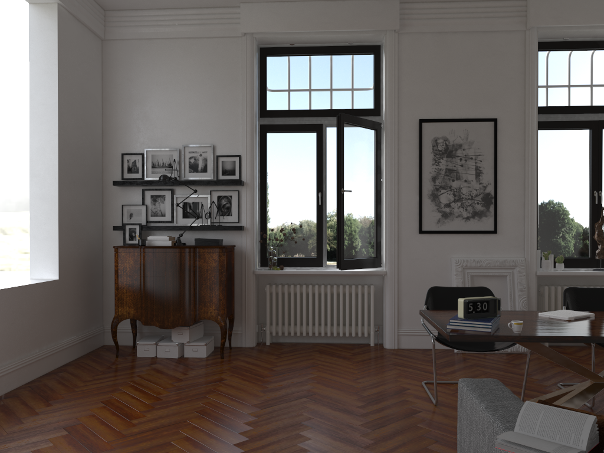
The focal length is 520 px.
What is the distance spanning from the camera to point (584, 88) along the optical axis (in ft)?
20.4

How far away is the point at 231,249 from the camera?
592 cm

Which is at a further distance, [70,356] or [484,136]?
[484,136]

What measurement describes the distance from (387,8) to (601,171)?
3.16 meters

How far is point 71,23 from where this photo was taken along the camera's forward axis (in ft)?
18.1

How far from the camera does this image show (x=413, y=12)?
6003 millimetres

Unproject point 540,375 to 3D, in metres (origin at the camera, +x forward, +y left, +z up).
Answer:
(4.93, -2.24, -1.30)

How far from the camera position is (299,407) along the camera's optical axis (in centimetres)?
403

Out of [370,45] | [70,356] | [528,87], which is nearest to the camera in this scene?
[70,356]

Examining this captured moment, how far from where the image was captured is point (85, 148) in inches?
230

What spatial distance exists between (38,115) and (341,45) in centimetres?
350

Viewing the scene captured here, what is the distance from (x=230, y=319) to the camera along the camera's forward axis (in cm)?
602

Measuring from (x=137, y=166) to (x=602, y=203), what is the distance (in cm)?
554

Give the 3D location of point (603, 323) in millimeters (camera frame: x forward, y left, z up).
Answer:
(3412, -1965, -559)

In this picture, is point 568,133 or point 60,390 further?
point 568,133

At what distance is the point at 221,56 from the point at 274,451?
4.61 metres

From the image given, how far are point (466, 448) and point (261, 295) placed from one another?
14.5ft

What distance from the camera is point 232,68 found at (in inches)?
243

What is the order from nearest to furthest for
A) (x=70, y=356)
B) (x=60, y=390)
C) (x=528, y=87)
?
(x=60, y=390)
(x=70, y=356)
(x=528, y=87)

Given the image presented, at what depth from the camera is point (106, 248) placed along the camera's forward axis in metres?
6.27

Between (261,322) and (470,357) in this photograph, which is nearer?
(470,357)

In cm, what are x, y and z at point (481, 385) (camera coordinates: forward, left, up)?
(237, -81, -67)

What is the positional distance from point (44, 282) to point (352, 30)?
4.23 meters
